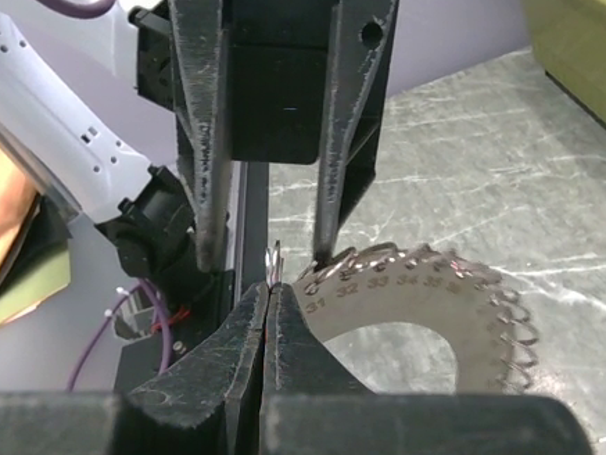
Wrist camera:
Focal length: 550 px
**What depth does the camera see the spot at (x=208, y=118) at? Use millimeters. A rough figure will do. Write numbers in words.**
One hundred seventy-seven millimetres.

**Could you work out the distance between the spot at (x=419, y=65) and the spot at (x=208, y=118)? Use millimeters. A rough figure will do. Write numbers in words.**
Six hundred thirty-five millimetres.

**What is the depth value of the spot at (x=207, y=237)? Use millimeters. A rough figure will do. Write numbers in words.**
One hundred sixty-eight millimetres.

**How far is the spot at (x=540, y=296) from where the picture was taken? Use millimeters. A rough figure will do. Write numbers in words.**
Four hundred forty-one millimetres.

